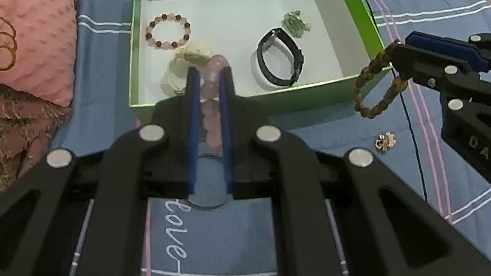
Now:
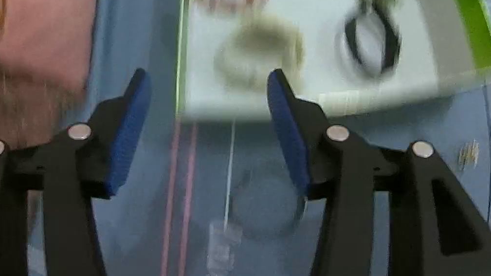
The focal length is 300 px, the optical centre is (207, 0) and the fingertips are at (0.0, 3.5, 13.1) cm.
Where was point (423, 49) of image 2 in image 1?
[331, 61]
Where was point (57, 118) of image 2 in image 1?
[52, 128]
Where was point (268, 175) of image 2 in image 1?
[205, 160]
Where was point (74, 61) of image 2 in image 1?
[63, 85]
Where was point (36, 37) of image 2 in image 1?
[37, 68]
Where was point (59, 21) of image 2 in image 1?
[52, 57]
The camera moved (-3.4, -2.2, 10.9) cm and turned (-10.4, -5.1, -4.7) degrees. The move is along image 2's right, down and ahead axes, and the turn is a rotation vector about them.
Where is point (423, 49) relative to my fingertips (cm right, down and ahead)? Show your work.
Same point in image 1: (331, 61)
Lens distortion: too large to triangulate
Estimated depth ≈ 24.5 cm
Right of the camera ≈ 22.2 cm
Down from the camera ≈ 5.0 cm
Offset = (right, down, depth) - fingertips = (22.2, 5.0, 24.5) - (0.0, 3.5, 13.1) = (22.2, 1.5, 11.4) cm
Would the fingertips close on that exact spot? no
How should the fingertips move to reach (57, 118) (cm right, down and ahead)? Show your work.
Same point in image 1: (52, 128)
Lens distortion: too large to triangulate
Estimated depth ≈ 21.6 cm
Right of the camera ≈ -12.6 cm
Down from the camera ≈ 10.0 cm
Offset = (right, down, depth) - fingertips = (-12.6, 10.0, 21.6) - (0.0, 3.5, 13.1) = (-12.6, 6.5, 8.5) cm
Would the fingertips close on that exact spot? no
